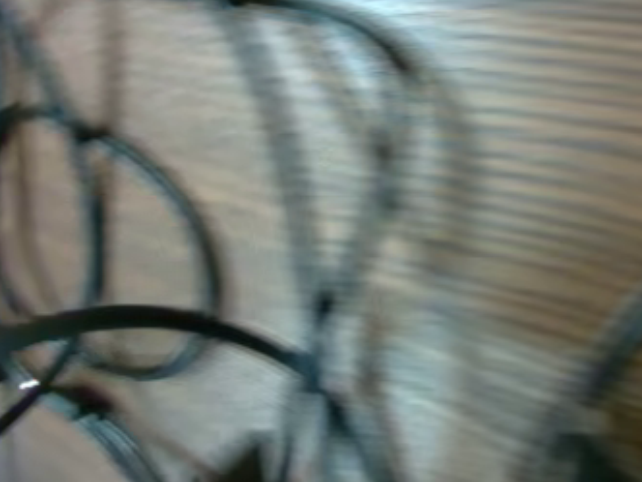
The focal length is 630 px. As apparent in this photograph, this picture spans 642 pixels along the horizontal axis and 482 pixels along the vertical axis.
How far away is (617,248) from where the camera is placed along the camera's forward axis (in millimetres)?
90

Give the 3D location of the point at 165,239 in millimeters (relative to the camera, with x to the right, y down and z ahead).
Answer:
(-37, -1, 160)

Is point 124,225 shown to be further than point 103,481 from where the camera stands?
No

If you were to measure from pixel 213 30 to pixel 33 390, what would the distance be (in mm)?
138

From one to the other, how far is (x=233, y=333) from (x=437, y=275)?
0.059 m

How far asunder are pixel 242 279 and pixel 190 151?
3.1 cm

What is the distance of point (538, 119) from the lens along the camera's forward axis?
94 mm

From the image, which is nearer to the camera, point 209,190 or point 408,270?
point 408,270

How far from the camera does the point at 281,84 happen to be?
0.413ft

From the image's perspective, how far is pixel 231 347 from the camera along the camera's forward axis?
6.03 inches

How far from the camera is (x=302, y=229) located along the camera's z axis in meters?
0.131

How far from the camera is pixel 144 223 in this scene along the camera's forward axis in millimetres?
164

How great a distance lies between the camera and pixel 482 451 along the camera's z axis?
11.4cm

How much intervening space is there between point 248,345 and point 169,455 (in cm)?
5.2

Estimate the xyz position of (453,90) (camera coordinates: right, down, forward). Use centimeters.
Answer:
(2.2, -2.5, 10.2)

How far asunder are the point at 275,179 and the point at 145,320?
0.063 m

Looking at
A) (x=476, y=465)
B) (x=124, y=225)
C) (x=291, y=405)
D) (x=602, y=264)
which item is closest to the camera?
(x=602, y=264)

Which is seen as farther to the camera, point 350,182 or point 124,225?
point 124,225

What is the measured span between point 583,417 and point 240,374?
8.2 cm

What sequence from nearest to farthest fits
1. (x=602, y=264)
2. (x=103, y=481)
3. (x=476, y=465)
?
(x=602, y=264) < (x=476, y=465) < (x=103, y=481)

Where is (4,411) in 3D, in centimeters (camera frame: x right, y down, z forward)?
(-10.4, 5.7, 23.2)

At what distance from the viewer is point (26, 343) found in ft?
0.708

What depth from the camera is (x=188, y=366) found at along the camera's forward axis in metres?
0.165
